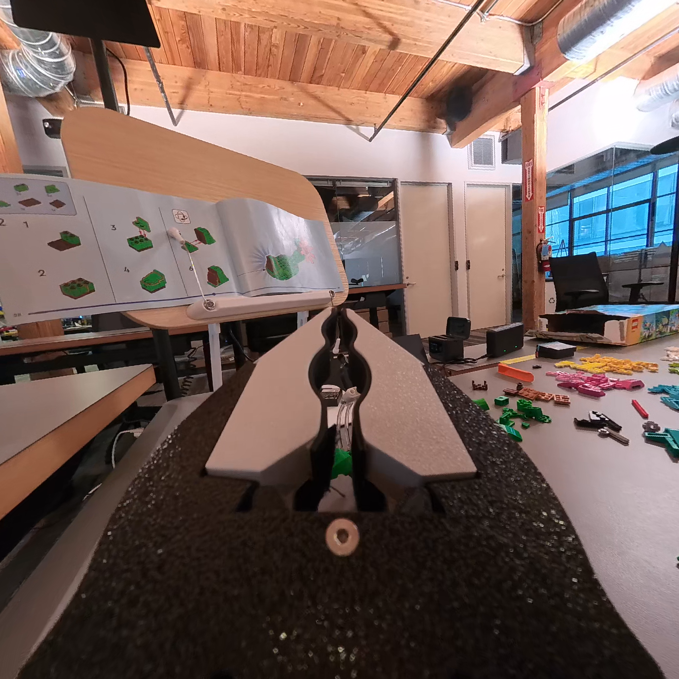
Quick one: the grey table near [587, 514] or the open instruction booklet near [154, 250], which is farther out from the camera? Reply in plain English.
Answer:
Between the open instruction booklet near [154, 250] and the grey table near [587, 514], the greater distance from the camera belongs to the open instruction booklet.
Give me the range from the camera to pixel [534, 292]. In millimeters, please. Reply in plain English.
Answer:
Pixel [534, 292] lies at roughly 3489 mm from the camera.
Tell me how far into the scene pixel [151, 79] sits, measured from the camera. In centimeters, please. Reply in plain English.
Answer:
Looking through the camera, pixel [151, 79] is about 301.1 cm away.
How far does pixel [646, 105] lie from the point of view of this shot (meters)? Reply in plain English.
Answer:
The distance between the lens and pixel [646, 105] is 3.619 m.
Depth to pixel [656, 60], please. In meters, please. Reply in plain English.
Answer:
The depth of pixel [656, 60] is 3.711 m.
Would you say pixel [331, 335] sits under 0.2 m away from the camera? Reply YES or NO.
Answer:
YES
